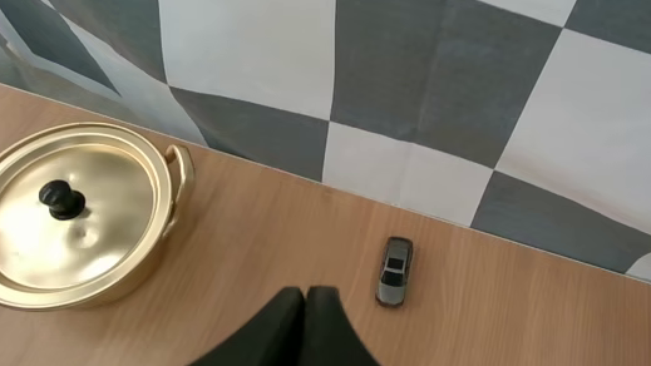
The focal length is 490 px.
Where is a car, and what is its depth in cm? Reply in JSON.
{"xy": [394, 273], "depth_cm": 43.6}
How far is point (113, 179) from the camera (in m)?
0.423
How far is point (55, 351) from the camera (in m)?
0.408
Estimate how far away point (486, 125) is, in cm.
39.1
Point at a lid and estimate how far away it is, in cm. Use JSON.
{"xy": [72, 206], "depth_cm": 38.9}
